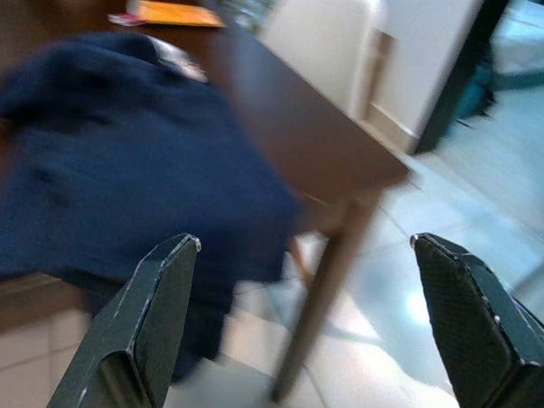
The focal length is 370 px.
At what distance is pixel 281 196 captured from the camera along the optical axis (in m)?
0.343

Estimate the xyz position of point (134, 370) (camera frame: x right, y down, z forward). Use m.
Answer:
(-0.026, 0.031, 0.069)

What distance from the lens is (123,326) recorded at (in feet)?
0.233

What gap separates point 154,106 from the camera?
393 mm

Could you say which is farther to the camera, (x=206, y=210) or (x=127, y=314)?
(x=206, y=210)

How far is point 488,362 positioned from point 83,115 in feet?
1.328

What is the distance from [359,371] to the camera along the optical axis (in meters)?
0.941

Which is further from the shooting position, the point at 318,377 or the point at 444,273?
the point at 318,377

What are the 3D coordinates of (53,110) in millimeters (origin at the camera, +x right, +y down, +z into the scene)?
(-224, -96, 379)

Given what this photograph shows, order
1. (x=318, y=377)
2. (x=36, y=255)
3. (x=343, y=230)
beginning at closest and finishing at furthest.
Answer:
(x=36, y=255) < (x=343, y=230) < (x=318, y=377)

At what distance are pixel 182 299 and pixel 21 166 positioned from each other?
308mm

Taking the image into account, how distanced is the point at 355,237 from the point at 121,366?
16.68 inches

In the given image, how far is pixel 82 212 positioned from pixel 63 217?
0.015 metres

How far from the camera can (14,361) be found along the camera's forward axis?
34.42 inches

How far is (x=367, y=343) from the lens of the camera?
1.001 meters

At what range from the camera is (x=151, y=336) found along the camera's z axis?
7.5cm

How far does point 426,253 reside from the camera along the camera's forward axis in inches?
4.07

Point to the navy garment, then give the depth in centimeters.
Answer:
(103, 167), 32.2 centimeters
